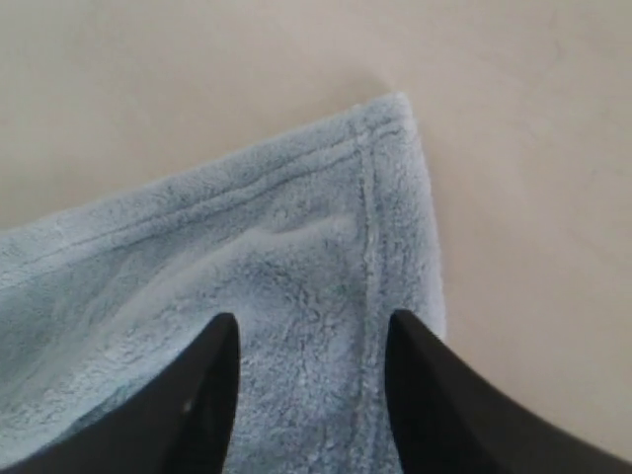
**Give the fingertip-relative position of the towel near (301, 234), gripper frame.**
0.3 centimeters left, 0.6 centimeters up, 5.8 centimeters forward

